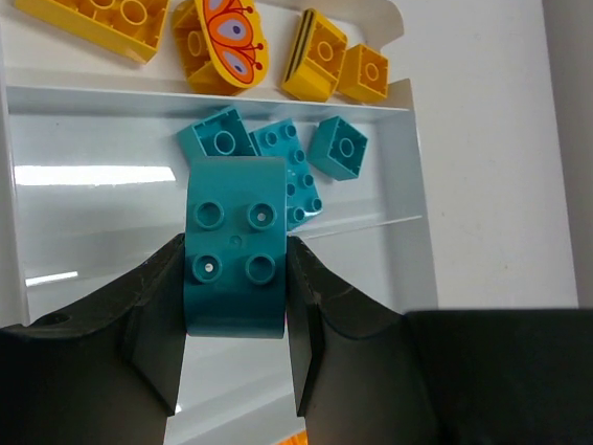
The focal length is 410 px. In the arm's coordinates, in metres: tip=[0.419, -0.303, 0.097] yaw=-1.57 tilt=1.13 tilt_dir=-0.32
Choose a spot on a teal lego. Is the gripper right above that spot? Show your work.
Teal lego: pixel (235, 203)
Spot straight below the gripper: (244, 244)
Error right in the image ≈ -0.013 m
Error up in the image ≈ 0.012 m
Image right, in the arm's axes = (cos(yaw), sin(yaw)) = (cos(-1.57), sin(-1.57)) = (0.001, -1.000)
Image up, in the arm's axes = (-sin(yaw), cos(yaw)) = (1.000, 0.001)
Move = error right · image right + error up · image up = -0.013 · (0.001, -1.000) + 0.012 · (1.000, 0.001) = (0.012, 0.013) m
Target = tip + move = (0.419, -0.303) + (0.012, 0.013) = (0.431, -0.290) m
Distance to move = √(0.012² + 0.013²) = 0.018 m
Lined up (within 0.02 m)? 0.018 < 0.02, so yes
